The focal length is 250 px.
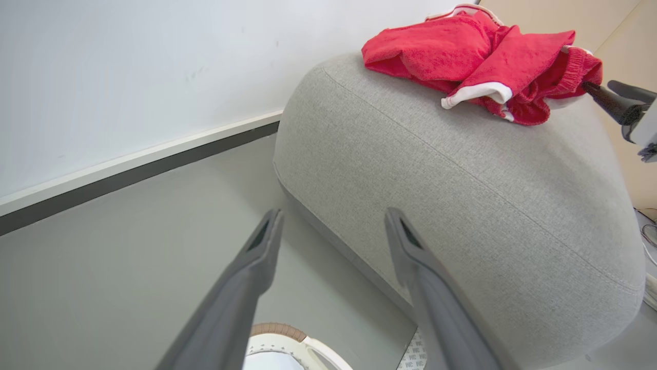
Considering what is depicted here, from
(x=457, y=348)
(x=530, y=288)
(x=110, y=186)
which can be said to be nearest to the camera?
(x=457, y=348)

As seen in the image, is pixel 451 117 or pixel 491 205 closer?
pixel 491 205

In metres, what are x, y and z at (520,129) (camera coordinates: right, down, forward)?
(0.266, -0.093, 0.341)

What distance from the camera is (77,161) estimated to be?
0.407 m

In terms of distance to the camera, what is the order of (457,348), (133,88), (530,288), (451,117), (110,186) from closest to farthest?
(457,348)
(530,288)
(451,117)
(133,88)
(110,186)

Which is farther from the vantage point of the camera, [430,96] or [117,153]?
[117,153]

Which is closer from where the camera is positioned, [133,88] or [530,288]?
[530,288]

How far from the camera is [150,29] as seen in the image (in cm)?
36.7

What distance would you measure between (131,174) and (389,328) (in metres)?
0.596

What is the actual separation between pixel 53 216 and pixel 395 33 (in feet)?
2.111

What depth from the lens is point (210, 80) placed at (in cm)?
50.0

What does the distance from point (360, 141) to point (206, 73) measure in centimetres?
35.6

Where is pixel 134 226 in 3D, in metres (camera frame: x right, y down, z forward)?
(-0.360, 0.056, 0.453)

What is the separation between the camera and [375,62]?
1.159ft

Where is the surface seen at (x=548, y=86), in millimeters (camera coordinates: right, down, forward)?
(270, -135, 297)

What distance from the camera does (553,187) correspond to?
0.955ft

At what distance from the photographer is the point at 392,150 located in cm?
32.8

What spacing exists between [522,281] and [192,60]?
608 millimetres

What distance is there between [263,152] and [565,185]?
62.0 centimetres

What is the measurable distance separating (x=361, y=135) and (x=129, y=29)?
372mm

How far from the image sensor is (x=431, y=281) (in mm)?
73

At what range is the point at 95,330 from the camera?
13.30 inches

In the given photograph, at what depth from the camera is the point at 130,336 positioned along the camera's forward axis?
0.347m
